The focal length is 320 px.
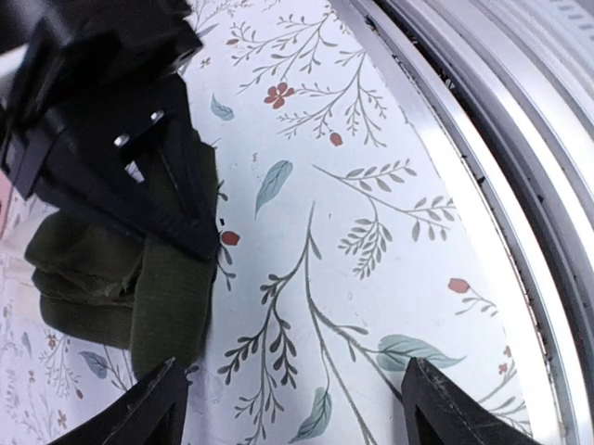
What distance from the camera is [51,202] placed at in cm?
10.3

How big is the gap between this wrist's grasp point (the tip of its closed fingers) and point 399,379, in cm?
4.3

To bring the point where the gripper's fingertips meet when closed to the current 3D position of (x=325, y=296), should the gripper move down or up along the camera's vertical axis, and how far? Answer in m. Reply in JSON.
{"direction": "up", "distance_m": 0.020}

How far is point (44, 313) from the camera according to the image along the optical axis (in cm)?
16.6

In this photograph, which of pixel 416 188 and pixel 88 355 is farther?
pixel 88 355

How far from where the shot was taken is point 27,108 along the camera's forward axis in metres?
0.07

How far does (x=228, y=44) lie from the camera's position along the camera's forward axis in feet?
0.69

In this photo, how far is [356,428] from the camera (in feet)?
0.34

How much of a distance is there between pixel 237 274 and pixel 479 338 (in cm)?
10.7

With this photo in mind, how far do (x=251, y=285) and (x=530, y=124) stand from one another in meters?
0.15

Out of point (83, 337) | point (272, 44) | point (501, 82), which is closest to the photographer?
point (501, 82)

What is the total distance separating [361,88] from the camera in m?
0.16

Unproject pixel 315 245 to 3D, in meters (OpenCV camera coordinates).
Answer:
(0.009, 0.012, 0.135)

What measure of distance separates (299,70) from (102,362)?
0.21 m

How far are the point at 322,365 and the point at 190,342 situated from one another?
5.4cm

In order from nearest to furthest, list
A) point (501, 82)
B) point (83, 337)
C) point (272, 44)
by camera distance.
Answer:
point (501, 82)
point (83, 337)
point (272, 44)

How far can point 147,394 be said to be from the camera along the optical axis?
0.07m

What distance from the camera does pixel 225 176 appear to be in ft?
0.54

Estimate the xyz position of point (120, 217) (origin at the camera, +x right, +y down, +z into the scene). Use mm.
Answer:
(-64, 0, 104)

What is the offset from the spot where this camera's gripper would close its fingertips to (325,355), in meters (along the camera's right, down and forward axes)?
(0.012, 0.003, 0.024)

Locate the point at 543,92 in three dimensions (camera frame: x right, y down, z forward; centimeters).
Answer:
(13.0, -6.6, 12.1)

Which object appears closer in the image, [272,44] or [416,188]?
[416,188]

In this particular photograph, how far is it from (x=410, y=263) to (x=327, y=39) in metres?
0.15

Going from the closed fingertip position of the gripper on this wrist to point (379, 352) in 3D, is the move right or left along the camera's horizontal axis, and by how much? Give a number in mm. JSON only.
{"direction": "right", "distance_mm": 32}

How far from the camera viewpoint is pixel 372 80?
156 millimetres

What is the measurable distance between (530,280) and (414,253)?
58 mm

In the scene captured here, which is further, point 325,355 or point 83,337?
point 83,337
